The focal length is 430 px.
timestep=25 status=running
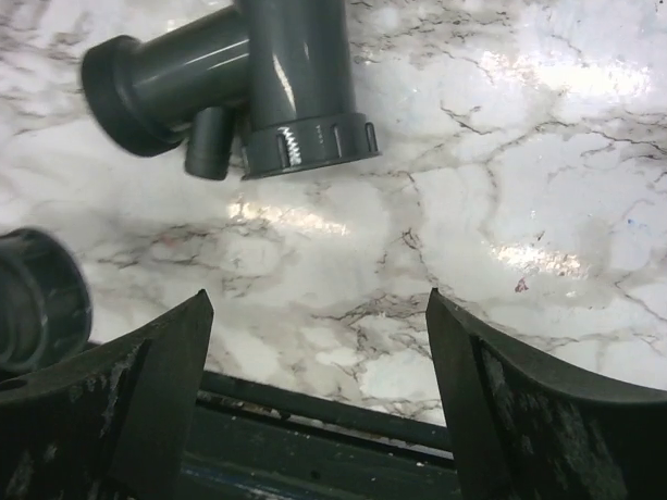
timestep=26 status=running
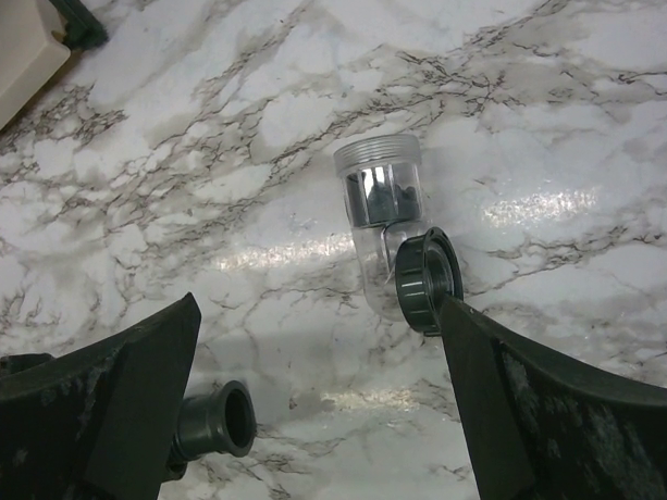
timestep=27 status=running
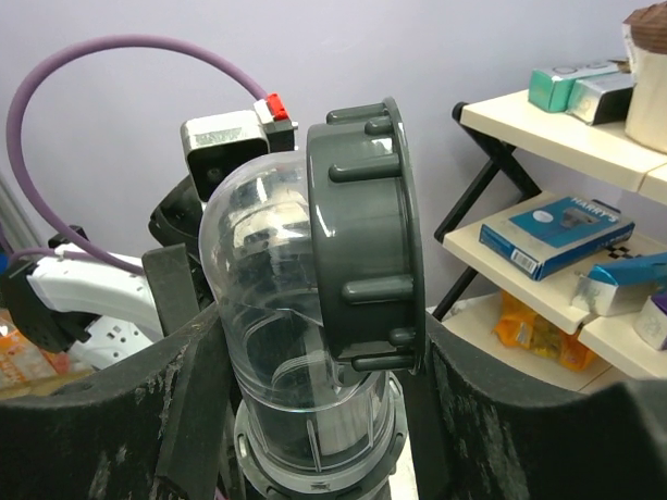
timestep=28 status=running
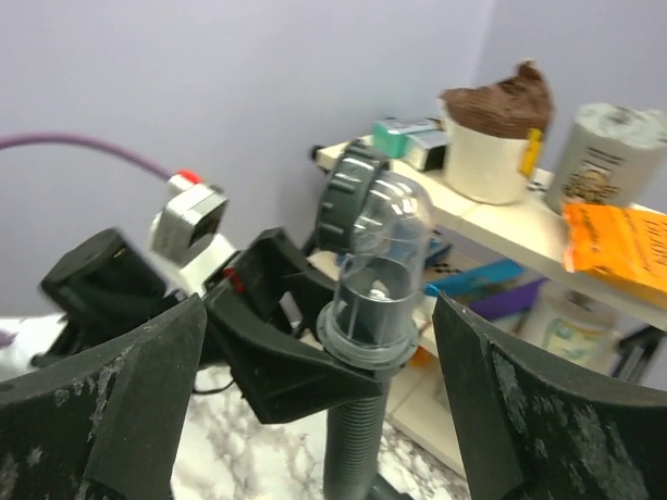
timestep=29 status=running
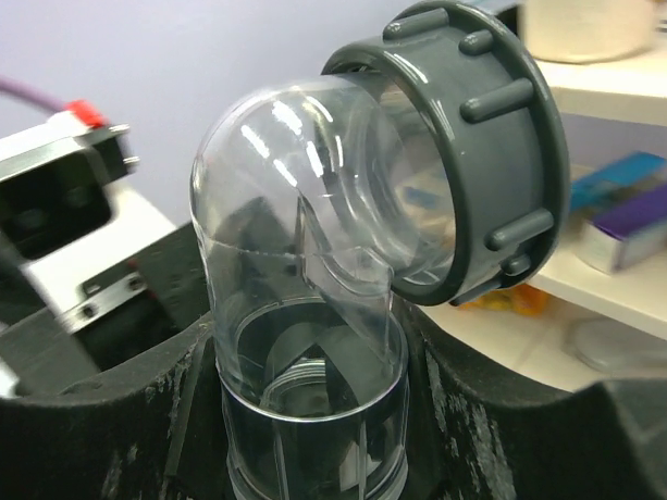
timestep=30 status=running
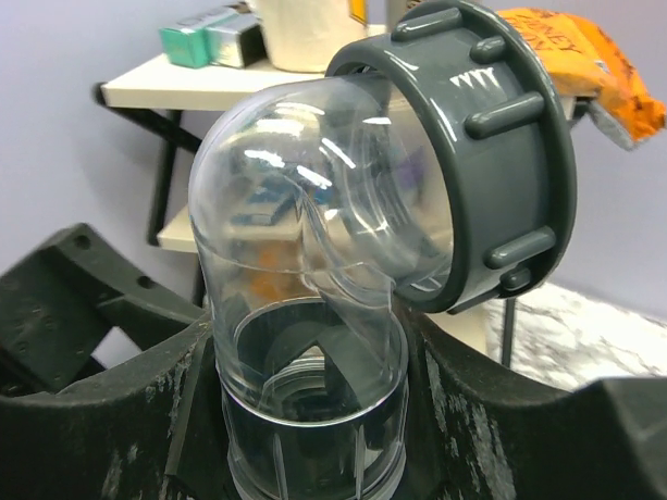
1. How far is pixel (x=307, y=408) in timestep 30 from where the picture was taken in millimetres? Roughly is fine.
92
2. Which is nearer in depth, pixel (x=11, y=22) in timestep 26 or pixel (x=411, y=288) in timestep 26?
pixel (x=411, y=288) in timestep 26
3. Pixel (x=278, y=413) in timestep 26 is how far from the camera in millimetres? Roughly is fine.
339
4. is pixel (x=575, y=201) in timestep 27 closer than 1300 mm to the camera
Yes.
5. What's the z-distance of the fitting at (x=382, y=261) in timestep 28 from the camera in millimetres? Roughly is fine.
235
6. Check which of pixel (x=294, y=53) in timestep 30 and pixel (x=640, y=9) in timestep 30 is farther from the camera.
pixel (x=640, y=9) in timestep 30
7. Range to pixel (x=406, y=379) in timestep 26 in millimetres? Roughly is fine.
306
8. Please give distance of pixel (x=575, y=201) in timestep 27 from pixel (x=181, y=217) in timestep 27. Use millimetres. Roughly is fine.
618
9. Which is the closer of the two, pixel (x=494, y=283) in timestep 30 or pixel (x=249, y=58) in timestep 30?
pixel (x=494, y=283) in timestep 30
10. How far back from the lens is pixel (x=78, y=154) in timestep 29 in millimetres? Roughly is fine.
156
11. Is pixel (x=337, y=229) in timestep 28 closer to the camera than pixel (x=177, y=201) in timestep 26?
Yes.
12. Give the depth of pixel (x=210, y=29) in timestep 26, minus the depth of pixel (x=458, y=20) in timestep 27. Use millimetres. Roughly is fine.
-216
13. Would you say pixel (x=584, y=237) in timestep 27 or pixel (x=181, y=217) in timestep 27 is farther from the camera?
pixel (x=584, y=237) in timestep 27
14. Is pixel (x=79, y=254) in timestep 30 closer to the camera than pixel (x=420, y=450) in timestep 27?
No.
